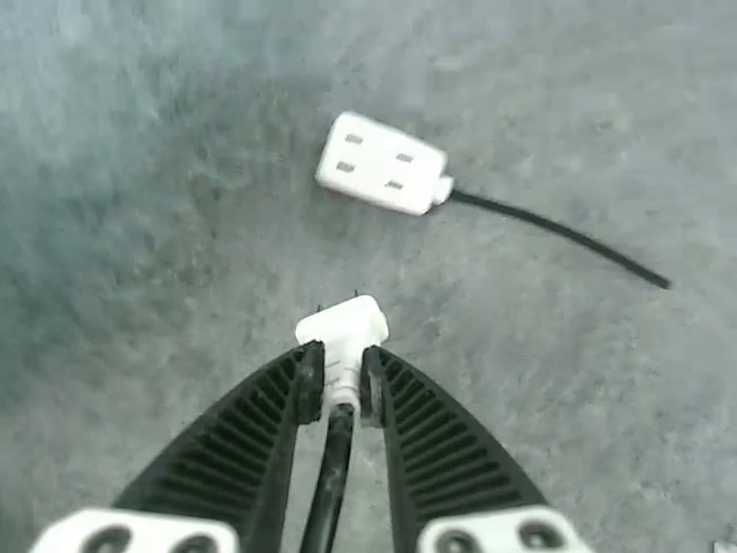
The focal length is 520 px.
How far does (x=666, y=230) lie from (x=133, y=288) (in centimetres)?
25.4

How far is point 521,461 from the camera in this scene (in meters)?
0.272

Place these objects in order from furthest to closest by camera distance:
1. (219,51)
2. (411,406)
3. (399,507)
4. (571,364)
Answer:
(571,364), (219,51), (411,406), (399,507)

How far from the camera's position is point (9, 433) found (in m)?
0.227

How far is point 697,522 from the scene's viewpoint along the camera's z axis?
0.985 feet

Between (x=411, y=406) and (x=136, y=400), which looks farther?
(x=136, y=400)

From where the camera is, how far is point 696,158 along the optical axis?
0.259 m

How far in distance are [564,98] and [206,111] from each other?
161 millimetres

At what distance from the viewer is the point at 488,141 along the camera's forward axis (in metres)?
0.239

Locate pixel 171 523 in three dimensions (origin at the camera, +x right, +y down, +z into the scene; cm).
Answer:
(-2.9, 3.4, 7.2)

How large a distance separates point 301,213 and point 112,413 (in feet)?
0.401

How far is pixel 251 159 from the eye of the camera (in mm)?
223

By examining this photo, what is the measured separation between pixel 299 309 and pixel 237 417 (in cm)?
13.9

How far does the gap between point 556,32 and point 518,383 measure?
16.7 centimetres

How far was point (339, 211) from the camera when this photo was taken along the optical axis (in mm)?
233

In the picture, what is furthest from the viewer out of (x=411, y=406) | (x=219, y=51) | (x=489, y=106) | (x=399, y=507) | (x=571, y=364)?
(x=571, y=364)

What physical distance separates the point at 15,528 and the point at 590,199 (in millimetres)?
310

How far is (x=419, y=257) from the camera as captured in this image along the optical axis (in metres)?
0.243

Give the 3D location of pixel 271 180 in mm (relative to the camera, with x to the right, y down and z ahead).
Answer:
(-48, -42, 226)

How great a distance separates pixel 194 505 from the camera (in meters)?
0.080

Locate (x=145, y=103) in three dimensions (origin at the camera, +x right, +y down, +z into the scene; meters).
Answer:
(-0.096, -0.071, 0.213)

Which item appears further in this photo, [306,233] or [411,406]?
[306,233]

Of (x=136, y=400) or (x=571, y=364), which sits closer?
(x=136, y=400)
